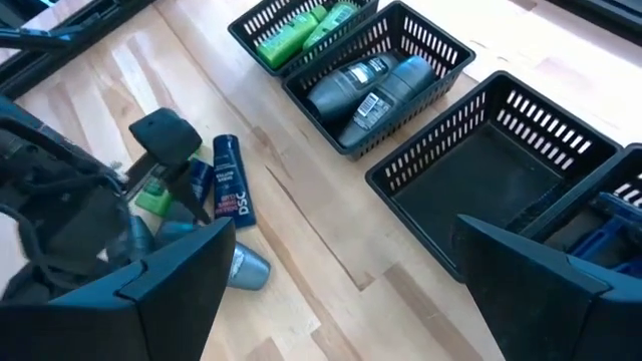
- Please say whether the dark blue stick @ (x=230, y=191) lies to the right of the robot's hand. Yes or no?
- no
